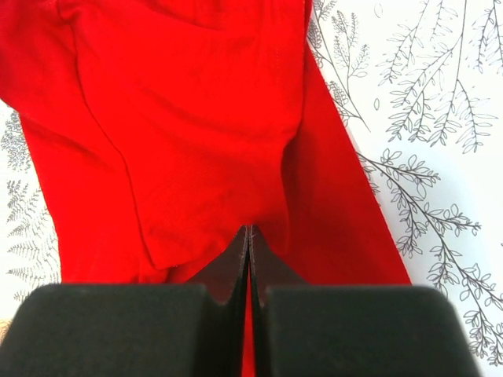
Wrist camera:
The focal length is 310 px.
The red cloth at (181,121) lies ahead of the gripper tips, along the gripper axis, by 0.063 metres.
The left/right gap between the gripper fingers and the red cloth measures 0.039 metres left.
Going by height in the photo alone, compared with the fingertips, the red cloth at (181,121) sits higher.
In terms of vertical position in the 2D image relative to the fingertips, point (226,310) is further down.
